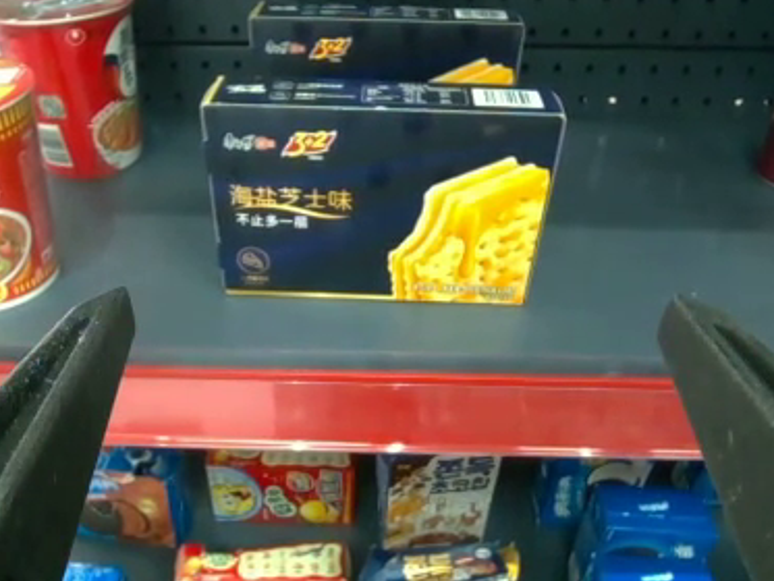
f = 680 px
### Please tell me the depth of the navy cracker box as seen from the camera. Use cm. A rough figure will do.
30

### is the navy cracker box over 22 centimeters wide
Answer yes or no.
No.

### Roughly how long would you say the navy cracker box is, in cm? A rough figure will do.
15

